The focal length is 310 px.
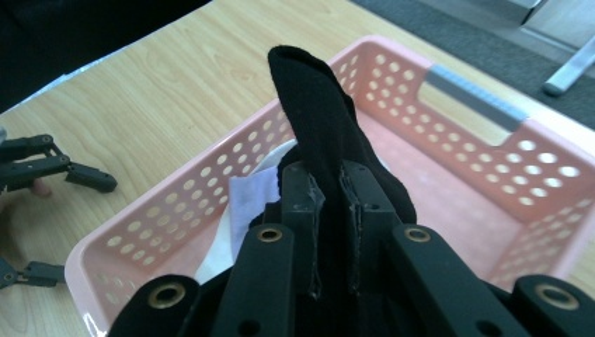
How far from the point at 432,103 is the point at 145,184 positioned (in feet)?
1.032

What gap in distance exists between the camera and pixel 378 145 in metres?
0.305

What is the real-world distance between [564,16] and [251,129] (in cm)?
170.1

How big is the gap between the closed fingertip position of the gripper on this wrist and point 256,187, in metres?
0.152

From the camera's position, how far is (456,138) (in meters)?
0.264

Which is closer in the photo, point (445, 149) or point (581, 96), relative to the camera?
point (445, 149)

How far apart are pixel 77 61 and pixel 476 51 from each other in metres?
1.569

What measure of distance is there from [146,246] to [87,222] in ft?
0.338

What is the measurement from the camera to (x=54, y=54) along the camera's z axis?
1086 mm

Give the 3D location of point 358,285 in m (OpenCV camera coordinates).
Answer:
(0.016, 0.030, 0.079)

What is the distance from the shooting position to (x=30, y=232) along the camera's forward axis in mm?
282

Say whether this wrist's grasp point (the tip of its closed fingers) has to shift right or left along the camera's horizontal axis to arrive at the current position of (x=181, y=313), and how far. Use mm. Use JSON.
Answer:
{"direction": "left", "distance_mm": 29}

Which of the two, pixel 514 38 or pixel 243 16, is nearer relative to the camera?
pixel 243 16

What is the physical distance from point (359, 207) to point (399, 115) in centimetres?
24.2

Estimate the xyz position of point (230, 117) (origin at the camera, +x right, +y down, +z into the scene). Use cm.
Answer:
(-7.3, -5.6, 33.8)

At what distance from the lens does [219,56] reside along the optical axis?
38.9 centimetres

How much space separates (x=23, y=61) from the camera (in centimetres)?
104.6

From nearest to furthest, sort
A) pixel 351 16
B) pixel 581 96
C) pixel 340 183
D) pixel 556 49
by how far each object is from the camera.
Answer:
pixel 340 183 → pixel 351 16 → pixel 581 96 → pixel 556 49

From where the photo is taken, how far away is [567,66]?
1.107 meters

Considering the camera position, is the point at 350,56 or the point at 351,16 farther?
the point at 351,16

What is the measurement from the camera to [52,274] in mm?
228

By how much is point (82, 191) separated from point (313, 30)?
33.1 centimetres

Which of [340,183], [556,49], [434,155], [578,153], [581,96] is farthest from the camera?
[556,49]

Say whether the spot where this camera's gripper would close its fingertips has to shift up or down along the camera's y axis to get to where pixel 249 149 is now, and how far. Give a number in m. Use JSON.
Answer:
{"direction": "up", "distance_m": 0.021}

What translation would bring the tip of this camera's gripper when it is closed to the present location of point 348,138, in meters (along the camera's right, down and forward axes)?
(0.012, -0.018, 0.008)

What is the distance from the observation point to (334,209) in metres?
0.092

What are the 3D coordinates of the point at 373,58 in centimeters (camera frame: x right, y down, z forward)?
(7.0, -10.0, 27.7)
